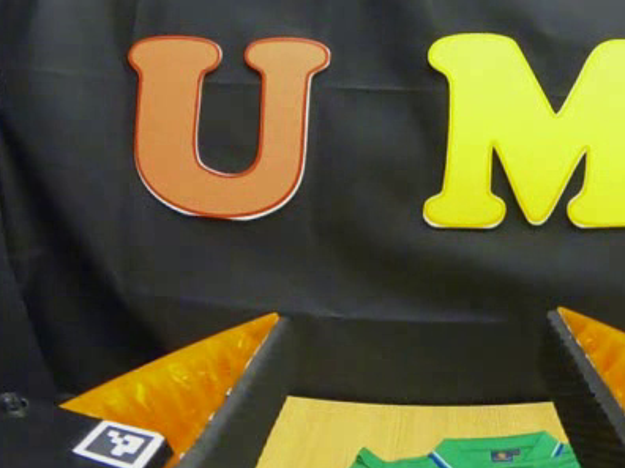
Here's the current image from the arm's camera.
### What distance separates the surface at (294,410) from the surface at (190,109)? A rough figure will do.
54 cm

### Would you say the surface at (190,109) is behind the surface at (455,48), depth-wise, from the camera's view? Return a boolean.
True

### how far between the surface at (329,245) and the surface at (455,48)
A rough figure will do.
36 cm

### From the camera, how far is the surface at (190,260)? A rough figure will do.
77 cm

